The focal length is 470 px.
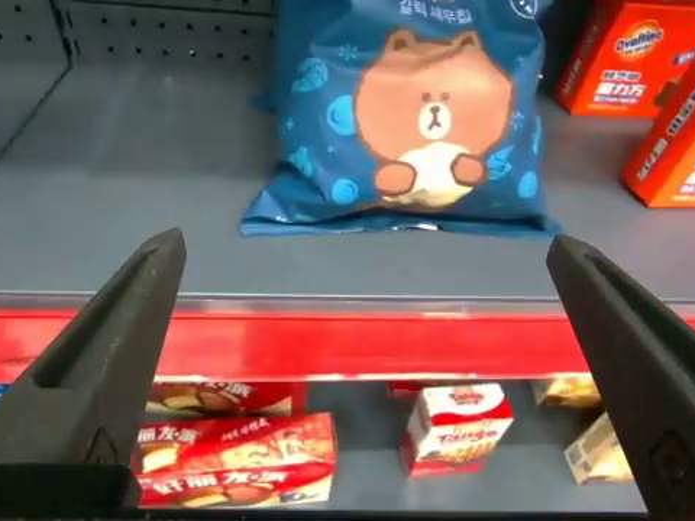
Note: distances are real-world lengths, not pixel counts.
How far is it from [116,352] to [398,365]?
215 mm

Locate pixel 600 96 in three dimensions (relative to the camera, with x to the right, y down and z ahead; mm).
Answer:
(253, -165, 476)

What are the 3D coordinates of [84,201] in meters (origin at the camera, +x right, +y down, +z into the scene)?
(-0.170, -0.038, 0.302)

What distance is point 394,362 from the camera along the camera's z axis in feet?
0.912

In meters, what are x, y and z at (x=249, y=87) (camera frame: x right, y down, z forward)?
(-0.091, -0.161, 0.438)

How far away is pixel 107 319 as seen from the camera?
0.088 metres

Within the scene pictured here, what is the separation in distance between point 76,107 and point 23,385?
0.382 meters

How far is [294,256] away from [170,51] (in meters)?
0.277

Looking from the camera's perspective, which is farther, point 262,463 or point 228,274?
point 262,463

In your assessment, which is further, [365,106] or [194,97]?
[194,97]

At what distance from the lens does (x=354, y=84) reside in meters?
0.266

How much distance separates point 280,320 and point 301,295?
0.019m

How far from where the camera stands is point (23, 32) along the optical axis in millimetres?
408

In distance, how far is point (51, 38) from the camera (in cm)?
41.3

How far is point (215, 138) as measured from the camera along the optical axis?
1.223ft

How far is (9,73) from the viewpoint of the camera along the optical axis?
409mm

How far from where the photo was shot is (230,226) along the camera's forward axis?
0.988ft

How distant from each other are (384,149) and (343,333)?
0.109 metres

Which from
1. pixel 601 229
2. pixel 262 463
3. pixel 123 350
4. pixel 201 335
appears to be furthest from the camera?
pixel 262 463

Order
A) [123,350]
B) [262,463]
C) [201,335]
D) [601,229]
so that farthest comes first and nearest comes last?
1. [262,463]
2. [601,229]
3. [201,335]
4. [123,350]

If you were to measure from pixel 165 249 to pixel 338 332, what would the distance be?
0.547 feet

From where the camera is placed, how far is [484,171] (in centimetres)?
29.8
